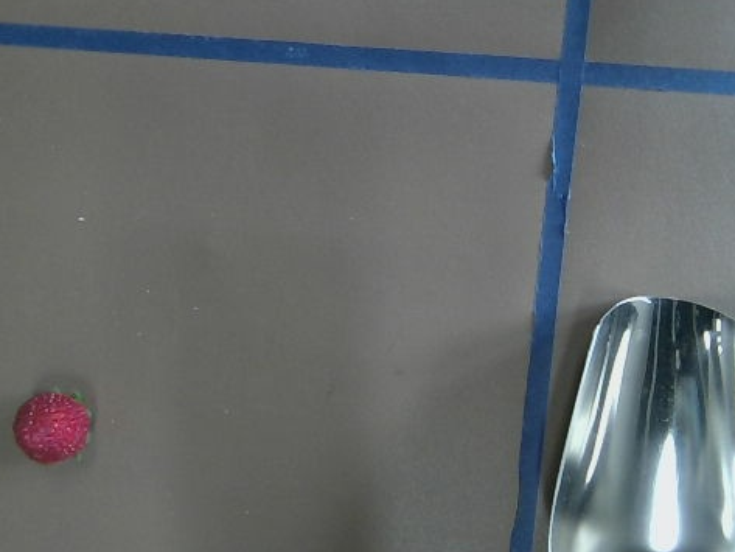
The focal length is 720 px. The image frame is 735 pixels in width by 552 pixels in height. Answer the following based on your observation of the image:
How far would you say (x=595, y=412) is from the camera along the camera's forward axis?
1.007 feet

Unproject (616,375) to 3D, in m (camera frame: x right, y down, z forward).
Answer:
(0.106, 0.043, 0.306)

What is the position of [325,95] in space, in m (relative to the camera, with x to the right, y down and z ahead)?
(-0.018, -0.080, 0.317)

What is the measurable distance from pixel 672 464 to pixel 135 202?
26.0cm

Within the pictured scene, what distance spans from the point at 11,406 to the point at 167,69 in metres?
0.173

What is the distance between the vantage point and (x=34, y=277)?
334 millimetres

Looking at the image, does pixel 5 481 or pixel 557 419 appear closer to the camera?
pixel 557 419

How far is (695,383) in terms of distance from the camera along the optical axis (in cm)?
30.1

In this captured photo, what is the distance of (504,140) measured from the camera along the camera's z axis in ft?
1.024

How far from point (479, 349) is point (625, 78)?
5.21 inches

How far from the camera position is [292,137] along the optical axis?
0.320 metres

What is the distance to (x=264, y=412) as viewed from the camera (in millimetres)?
330

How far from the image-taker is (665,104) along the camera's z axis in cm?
30.6

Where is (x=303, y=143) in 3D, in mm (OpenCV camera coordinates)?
(-28, -59, 320)

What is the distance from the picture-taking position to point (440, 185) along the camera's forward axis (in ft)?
1.036

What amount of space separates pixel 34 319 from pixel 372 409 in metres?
0.162

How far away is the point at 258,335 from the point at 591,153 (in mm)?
167

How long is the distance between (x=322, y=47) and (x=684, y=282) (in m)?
0.188

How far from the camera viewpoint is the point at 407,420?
0.324m

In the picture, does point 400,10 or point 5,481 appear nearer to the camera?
point 400,10

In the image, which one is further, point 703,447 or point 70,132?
point 70,132
